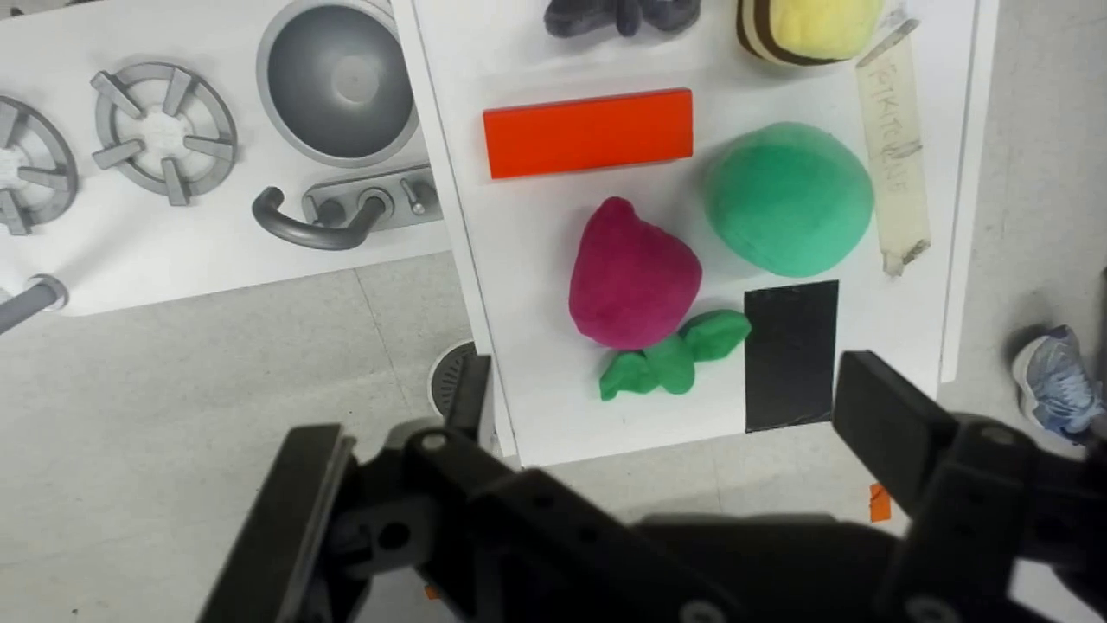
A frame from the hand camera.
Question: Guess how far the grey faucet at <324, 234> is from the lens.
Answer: About 53.7cm

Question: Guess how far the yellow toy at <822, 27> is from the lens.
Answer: About 23.7cm

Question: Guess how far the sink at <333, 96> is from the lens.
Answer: About 66.0cm

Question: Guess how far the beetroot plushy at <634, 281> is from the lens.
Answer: About 27.9cm

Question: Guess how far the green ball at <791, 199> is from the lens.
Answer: About 25.2cm

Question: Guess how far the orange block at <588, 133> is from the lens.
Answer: About 28.0cm

